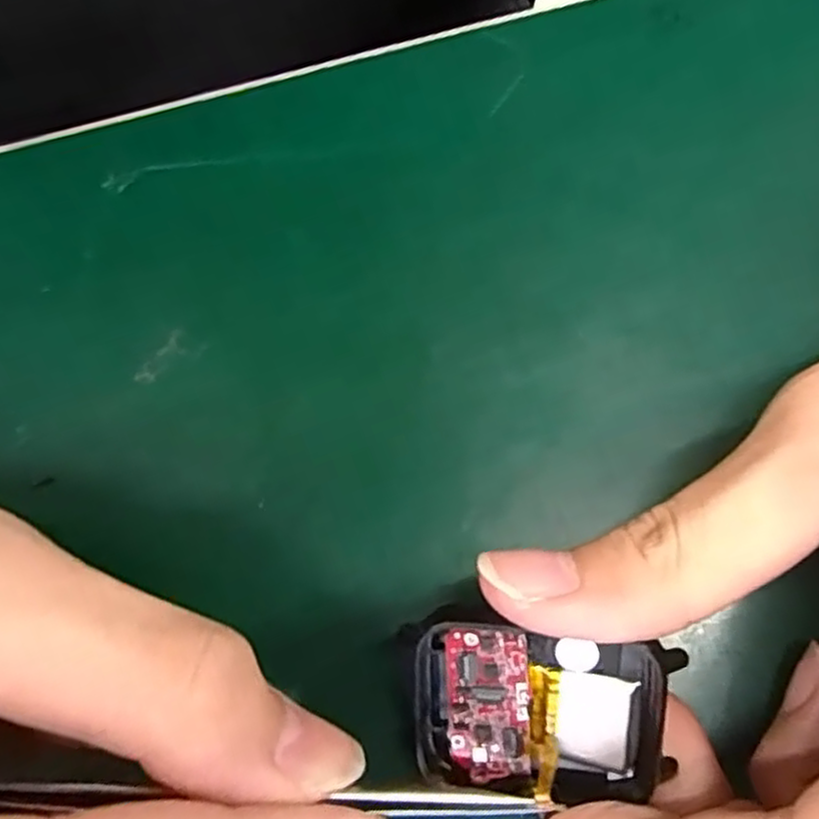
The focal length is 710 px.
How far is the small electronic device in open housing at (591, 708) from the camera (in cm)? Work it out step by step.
Edges: (409, 682), (663, 735)
Physical span ≈ 4.7 cm
Span in the image = √((663 - 409)² + (735 - 682)²) = 259 px
Distance from the camera = focal length · physical span / span in the image = 710 · 4.7 / 259 = 12.9 cm
